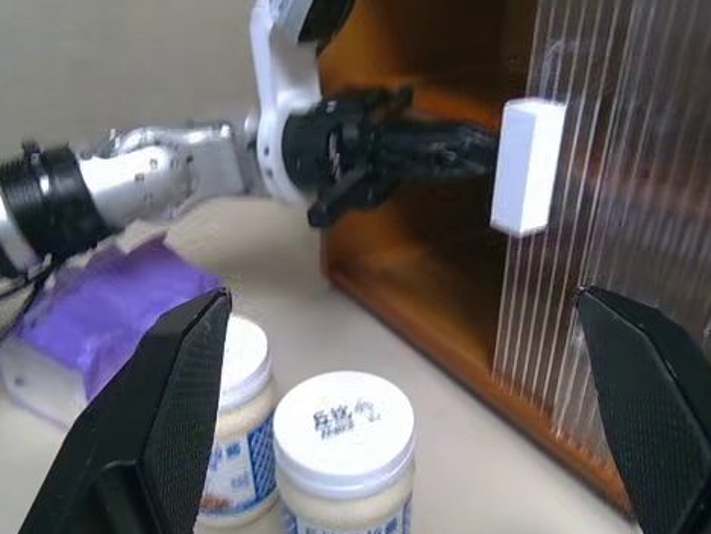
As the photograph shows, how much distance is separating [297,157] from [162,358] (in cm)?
23.5

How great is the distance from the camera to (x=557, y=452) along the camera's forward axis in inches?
12.38

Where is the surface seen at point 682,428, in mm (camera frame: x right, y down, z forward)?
(41, 20, 74)

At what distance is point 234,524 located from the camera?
0.288 m

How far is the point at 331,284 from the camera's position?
48.4 cm

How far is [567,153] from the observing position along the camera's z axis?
0.845ft

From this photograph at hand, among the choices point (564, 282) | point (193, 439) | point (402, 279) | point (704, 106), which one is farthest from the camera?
point (402, 279)

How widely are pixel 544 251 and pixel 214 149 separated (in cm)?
18.6

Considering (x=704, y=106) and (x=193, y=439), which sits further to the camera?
(x=704, y=106)

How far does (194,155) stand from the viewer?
13.17 inches

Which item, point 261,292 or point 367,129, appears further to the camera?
point 261,292

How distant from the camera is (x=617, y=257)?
25.5 centimetres

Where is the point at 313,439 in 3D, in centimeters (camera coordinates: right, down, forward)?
(-1.6, 6.5, 22.5)

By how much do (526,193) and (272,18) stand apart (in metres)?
0.145

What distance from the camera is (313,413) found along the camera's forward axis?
0.771 ft

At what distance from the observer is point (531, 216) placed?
266 millimetres

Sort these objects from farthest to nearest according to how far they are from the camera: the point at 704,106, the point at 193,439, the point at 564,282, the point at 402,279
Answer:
the point at 402,279
the point at 564,282
the point at 704,106
the point at 193,439

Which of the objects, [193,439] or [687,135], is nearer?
[193,439]

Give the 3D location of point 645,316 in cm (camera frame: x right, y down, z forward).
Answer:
(4.5, 0.8, 9.2)

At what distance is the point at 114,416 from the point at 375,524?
17.5 cm

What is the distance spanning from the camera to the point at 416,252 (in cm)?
49.1

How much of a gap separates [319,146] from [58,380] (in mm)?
194

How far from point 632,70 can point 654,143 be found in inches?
1.13
